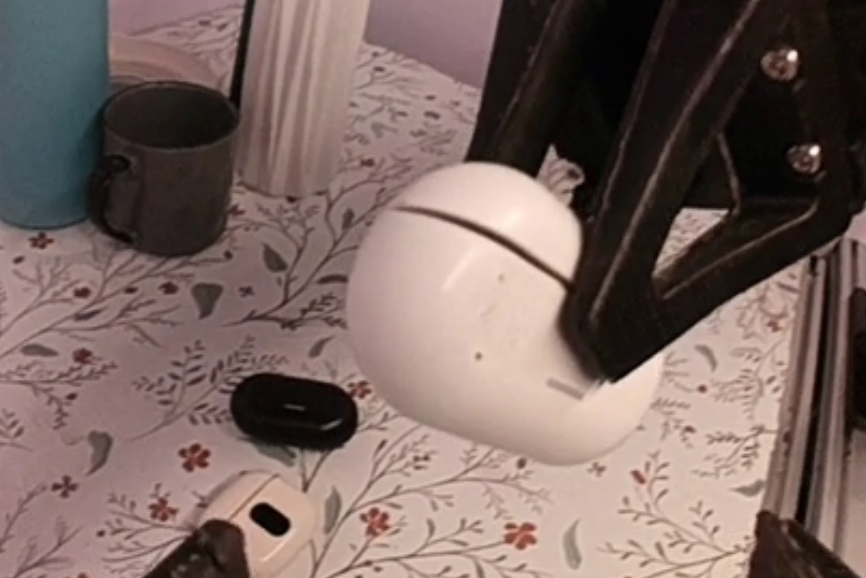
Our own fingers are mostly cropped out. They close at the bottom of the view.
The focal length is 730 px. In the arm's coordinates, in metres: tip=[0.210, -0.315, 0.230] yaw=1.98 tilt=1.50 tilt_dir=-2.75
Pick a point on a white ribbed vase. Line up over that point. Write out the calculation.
White ribbed vase: pixel (312, 7)
Spot straight below the gripper: below the picture
Offset right in the picture ≈ -0.110 m
Offset up in the picture ≈ 0.405 m
Picture right, in the arm's axes = (cos(yaw), sin(yaw)) = (cos(1.98), sin(1.98)) = (-0.398, 0.917)
Picture up, in the arm's axes = (-sin(yaw), cos(yaw)) = (-0.917, -0.398)
Move = offset right * picture right + offset up * picture up = -0.110 * (-0.398, 0.917) + 0.405 * (-0.917, -0.398) = (-0.328, -0.262) m
Target = tip + move = (0.210, -0.315) + (-0.328, -0.262) = (-0.118, -0.577) m
Distance to move = sqrt((-0.328)^2 + (-0.262)^2) = 0.420 m
Already lined up (within 0.02 m)? 0.420 >= 0.02, so no
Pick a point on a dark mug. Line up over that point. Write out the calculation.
Dark mug: pixel (164, 175)
Spot straight below the gripper: below the picture
Offset right in the picture ≈ -0.163 m
Offset up in the picture ≈ 0.300 m
Picture right, in the arm's axes = (cos(yaw), sin(yaw)) = (cos(1.98), sin(1.98)) = (-0.398, 0.917)
Picture up, in the arm's axes = (-sin(yaw), cos(yaw)) = (-0.917, -0.398)
Move = offset right * picture right + offset up * picture up = -0.163 * (-0.398, 0.917) + 0.300 * (-0.917, -0.398) = (-0.210, -0.269) m
Target = tip + move = (0.210, -0.315) + (-0.210, -0.269) = (0.000, -0.584) m
Distance to move = sqrt((-0.210)^2 + (-0.269)^2) = 0.341 m
Already lined up (within 0.02 m)? 0.341 >= 0.02, so no
